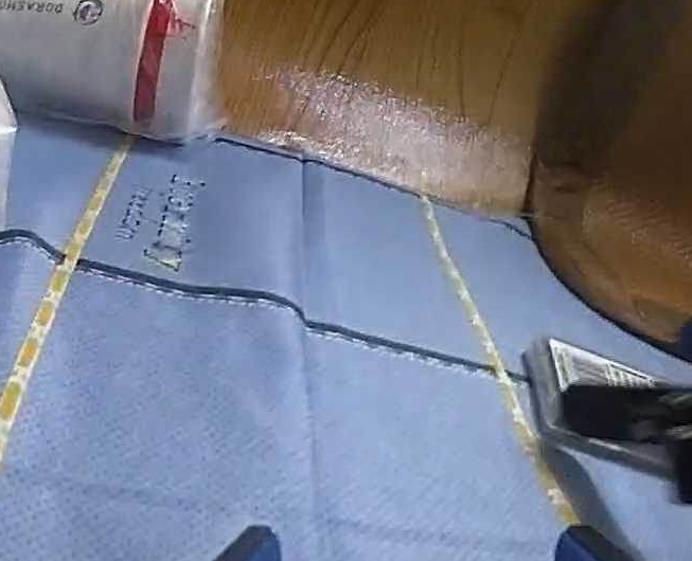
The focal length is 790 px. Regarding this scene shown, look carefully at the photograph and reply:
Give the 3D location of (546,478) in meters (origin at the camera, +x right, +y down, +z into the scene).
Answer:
(0.061, 0.060, 0.231)

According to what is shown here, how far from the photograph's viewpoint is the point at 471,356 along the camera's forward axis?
284mm

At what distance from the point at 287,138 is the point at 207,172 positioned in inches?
3.35

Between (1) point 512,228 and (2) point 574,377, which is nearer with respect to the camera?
(2) point 574,377

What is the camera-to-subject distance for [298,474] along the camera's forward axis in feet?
0.645

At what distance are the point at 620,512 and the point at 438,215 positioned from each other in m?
0.217

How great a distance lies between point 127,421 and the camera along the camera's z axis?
0.626ft

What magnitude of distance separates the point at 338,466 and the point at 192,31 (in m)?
0.218

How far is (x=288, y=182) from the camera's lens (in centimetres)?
37.4

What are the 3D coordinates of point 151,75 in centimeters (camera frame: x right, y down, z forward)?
(-8.8, -9.3, 34.1)

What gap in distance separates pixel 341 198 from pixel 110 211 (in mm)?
128

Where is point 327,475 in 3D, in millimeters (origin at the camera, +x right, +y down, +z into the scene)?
(-5, 50, 200)

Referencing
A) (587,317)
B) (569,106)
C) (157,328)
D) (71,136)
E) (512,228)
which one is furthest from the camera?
(569,106)

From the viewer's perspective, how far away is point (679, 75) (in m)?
0.464

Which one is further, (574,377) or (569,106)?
(569,106)

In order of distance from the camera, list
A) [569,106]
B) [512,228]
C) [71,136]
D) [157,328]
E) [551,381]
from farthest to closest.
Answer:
[569,106] → [512,228] → [71,136] → [551,381] → [157,328]

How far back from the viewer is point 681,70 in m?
0.463

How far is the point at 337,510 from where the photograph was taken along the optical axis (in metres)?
0.190

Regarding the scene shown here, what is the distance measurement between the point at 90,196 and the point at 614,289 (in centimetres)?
25.9

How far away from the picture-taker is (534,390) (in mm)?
276

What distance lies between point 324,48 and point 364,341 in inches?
9.81

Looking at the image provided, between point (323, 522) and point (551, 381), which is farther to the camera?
point (551, 381)

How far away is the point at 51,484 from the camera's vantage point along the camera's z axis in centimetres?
16.4
